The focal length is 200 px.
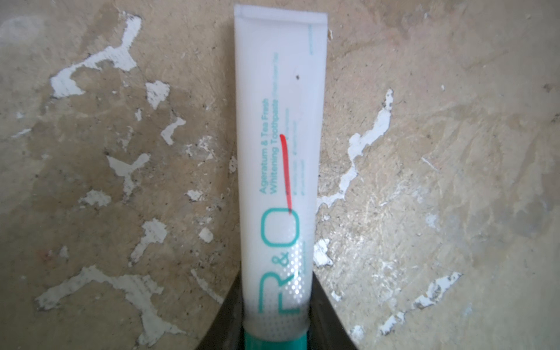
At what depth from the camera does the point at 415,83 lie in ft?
0.429

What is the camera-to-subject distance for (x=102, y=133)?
10.9 centimetres

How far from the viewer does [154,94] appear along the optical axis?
0.374 ft

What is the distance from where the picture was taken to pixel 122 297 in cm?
10.3

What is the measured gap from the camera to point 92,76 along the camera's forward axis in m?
0.112

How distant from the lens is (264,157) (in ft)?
0.265

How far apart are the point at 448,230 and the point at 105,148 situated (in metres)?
0.209

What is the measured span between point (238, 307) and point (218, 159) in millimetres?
71

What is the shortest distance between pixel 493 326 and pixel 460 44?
0.174m

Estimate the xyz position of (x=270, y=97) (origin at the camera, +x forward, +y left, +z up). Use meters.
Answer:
(0.083, 0.003, 0.029)

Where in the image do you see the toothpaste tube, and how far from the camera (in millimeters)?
(279, 152), 81 millimeters

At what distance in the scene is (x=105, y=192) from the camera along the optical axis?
0.350ft

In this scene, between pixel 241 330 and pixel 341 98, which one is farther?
pixel 341 98

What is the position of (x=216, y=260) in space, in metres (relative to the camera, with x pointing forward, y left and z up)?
(0.109, 0.034, -0.046)

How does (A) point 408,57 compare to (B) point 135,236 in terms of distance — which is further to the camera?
(A) point 408,57

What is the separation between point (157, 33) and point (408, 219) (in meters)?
0.186

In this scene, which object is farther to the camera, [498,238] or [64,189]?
[498,238]

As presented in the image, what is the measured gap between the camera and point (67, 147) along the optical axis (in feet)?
0.350
